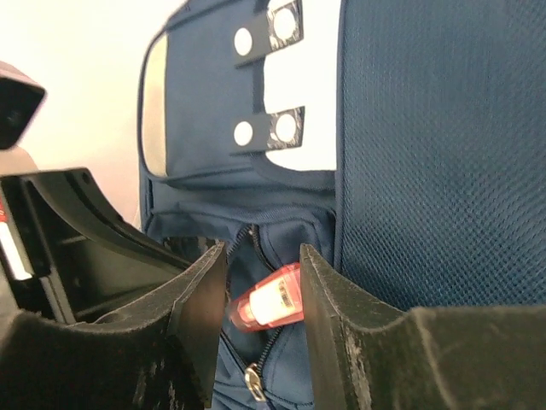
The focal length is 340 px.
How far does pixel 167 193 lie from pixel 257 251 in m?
0.112

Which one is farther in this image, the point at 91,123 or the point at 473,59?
the point at 91,123

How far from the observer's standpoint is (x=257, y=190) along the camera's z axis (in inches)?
8.30

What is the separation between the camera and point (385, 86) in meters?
0.144

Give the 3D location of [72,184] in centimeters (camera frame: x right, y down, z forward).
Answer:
(-11.5, -1.3, 18.7)

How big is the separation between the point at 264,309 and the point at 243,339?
0.039 metres

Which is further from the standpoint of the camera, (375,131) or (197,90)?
(197,90)

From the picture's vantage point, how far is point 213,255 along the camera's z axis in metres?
0.127

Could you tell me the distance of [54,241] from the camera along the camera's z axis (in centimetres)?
16.8

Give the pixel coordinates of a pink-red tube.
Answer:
(269, 299)

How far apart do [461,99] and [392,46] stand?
0.138 ft

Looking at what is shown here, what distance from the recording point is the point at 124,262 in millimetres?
181

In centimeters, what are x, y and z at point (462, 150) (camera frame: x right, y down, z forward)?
(6.6, -2.0, 11.7)

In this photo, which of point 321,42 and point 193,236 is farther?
point 193,236

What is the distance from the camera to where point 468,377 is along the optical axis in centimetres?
3.0

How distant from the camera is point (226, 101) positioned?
223 millimetres

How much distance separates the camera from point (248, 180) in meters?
0.210

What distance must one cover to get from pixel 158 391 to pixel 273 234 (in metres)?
0.117
